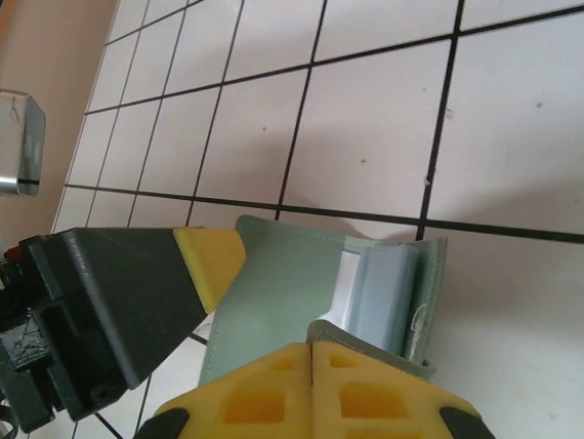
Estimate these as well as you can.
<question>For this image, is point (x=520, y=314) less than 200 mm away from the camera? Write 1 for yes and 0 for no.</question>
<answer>1</answer>
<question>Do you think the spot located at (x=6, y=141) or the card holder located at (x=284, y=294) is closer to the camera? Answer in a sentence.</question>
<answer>Looking at the spot located at (x=6, y=141) and the card holder located at (x=284, y=294), the camera sits closer to the spot located at (x=6, y=141).</answer>
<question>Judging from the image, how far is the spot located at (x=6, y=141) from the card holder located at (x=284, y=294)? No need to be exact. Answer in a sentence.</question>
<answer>The 3D distance between the spot located at (x=6, y=141) and the card holder located at (x=284, y=294) comes to 156 mm.</answer>
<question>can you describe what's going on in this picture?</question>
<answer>a gripper is reaching down towards an open, wallet-like folding holder with some flat inserts inside it. the holder is lying on a tiled surface with a few small marks on it. part of a metallic object pokes in at the left edge.</answer>
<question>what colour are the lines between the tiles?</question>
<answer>the lines are black.</answer>
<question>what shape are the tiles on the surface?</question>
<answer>they look square, though the camera angle skews them a bit.</answer>
